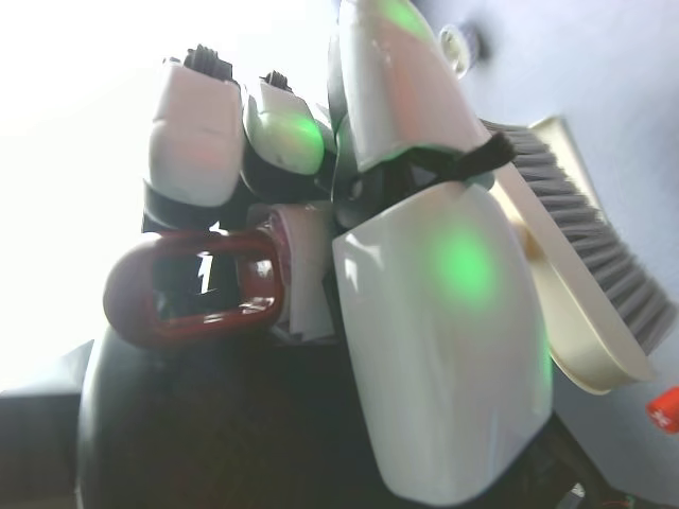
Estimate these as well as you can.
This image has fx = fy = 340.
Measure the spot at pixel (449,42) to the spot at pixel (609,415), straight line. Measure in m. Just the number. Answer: 0.500
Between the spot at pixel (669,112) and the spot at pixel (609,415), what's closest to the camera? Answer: spot at pixel (669,112)
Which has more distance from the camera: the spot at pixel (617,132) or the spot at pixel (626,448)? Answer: spot at pixel (626,448)
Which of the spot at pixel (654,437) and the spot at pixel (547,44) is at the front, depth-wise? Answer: spot at pixel (547,44)
